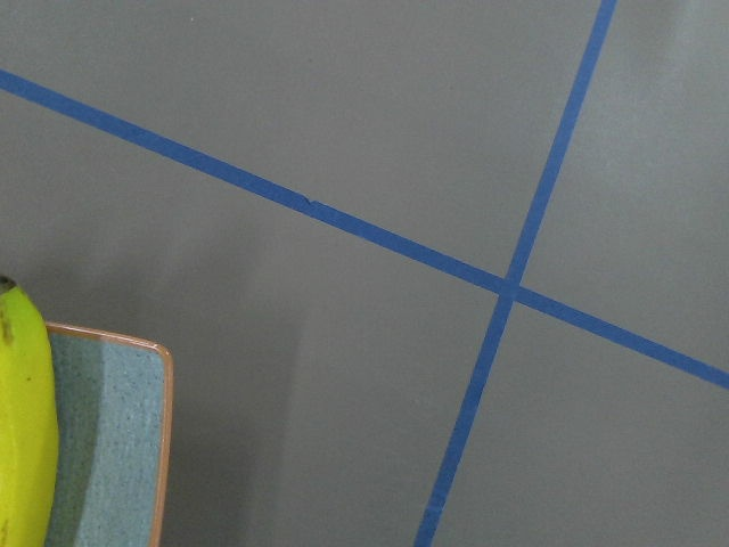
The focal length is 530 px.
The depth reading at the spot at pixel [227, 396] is 30 cm.
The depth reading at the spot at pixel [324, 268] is 31 cm.
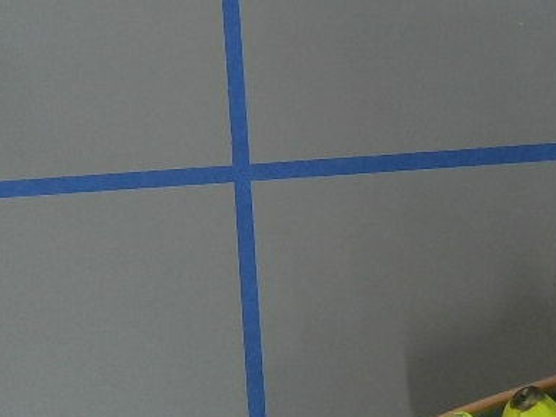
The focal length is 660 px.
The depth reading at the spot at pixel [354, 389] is 39 cm.
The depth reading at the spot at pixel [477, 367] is 39 cm.
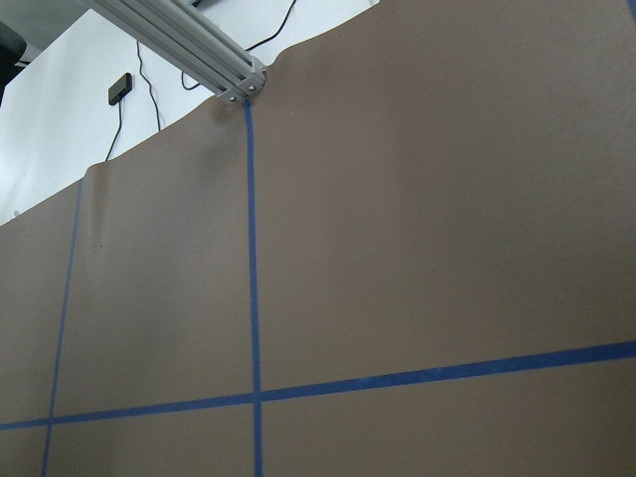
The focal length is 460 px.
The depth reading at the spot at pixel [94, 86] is 113 cm.
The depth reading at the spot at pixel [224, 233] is 56 cm.
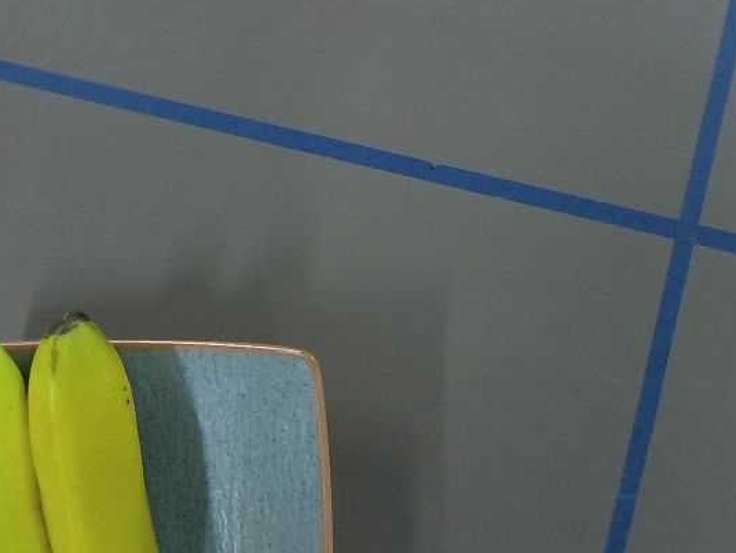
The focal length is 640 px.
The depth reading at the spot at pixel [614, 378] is 32 cm.
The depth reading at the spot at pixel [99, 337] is 25 cm.
